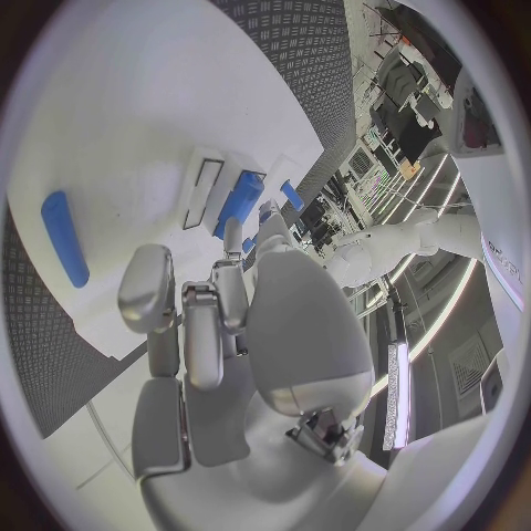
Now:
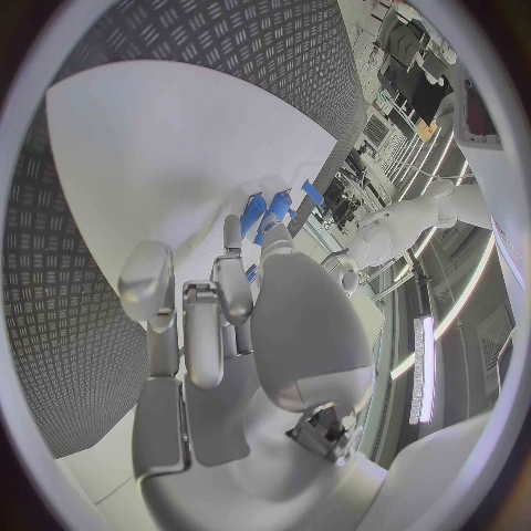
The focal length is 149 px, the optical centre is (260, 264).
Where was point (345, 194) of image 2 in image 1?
[325, 217]
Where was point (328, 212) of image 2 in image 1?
[306, 233]
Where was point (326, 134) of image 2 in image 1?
[316, 138]
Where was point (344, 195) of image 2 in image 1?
[324, 218]
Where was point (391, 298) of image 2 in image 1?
[362, 323]
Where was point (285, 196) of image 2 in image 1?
[258, 181]
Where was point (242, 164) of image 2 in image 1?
[208, 117]
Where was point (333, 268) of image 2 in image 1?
hidden
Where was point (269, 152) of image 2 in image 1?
[245, 118]
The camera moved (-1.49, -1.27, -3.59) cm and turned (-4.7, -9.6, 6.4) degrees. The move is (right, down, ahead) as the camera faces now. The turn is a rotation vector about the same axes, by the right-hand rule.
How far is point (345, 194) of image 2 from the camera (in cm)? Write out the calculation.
Same point in image 1: (325, 217)
Lens distortion: too large to triangulate
Depth ≈ 147.1 cm
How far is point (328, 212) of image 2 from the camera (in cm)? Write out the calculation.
Same point in image 1: (306, 233)
Lens distortion: too large to triangulate
Depth ≈ 170.2 cm
